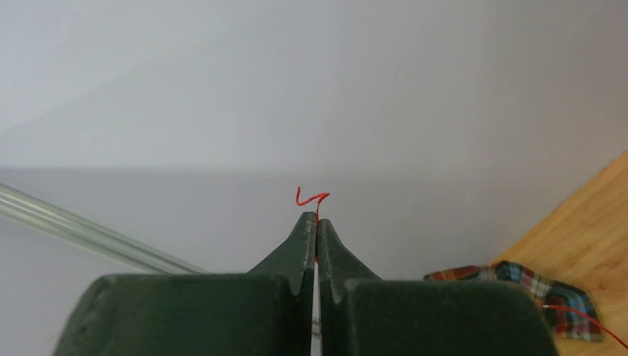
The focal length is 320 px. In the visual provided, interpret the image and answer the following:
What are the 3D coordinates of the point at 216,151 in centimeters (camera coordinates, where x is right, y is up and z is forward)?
(-15.4, 4.1, 51.2)

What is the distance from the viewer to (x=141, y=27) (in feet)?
1.390

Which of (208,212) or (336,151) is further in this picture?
(208,212)

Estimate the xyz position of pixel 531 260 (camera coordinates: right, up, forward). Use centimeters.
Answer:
(39.2, -14.7, 56.5)

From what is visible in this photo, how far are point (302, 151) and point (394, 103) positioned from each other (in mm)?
159

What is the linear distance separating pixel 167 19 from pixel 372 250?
50.0 cm

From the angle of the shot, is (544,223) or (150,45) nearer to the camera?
(150,45)

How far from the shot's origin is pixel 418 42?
17.31 inches

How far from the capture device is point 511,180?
54.9 centimetres

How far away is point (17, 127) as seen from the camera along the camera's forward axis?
48.1 centimetres

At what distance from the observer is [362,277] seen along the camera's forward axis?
0.079 metres

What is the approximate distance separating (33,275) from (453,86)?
79.9 cm

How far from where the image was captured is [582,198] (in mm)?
540

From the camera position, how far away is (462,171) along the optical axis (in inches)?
21.20

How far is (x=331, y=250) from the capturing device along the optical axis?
99 mm

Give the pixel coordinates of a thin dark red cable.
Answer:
(318, 196)

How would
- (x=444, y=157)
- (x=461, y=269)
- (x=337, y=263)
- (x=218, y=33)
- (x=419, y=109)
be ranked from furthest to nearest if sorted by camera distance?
(x=461, y=269) → (x=444, y=157) → (x=419, y=109) → (x=218, y=33) → (x=337, y=263)

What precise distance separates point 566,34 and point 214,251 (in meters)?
0.658
